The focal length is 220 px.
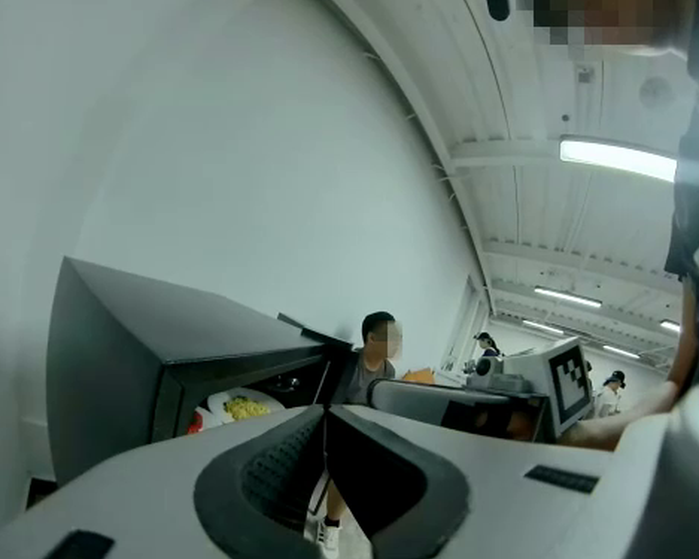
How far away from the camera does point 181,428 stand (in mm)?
112

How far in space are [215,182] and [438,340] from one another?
3017 mm

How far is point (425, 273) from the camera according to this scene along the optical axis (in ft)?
7.179

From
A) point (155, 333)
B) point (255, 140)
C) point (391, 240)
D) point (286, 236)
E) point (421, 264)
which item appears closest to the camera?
point (155, 333)

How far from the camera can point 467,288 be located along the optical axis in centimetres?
382.8

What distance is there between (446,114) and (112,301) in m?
2.357

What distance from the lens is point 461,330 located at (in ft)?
13.635

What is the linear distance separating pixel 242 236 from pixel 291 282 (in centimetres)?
32.5

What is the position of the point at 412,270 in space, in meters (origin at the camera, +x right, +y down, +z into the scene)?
(0.552, -0.081, 1.976)

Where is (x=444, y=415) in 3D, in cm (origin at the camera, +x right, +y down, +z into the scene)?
(6.5, 8.8, 13.0)

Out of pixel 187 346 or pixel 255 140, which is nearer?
pixel 187 346

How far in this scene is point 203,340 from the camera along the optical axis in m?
0.164

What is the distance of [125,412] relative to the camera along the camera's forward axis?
0.099 meters

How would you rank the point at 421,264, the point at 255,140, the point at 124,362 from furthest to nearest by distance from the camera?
1. the point at 421,264
2. the point at 255,140
3. the point at 124,362

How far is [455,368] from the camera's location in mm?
3766

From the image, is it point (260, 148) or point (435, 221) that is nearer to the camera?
point (260, 148)

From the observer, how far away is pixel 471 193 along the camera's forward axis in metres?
2.468

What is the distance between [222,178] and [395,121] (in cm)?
136.7

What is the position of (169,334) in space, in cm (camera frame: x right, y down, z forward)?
(-14.2, 4.2, 14.2)

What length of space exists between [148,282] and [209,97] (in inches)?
30.37

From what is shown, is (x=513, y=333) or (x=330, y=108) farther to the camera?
(x=513, y=333)

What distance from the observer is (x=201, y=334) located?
0.583ft

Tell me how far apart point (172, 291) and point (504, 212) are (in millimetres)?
3251
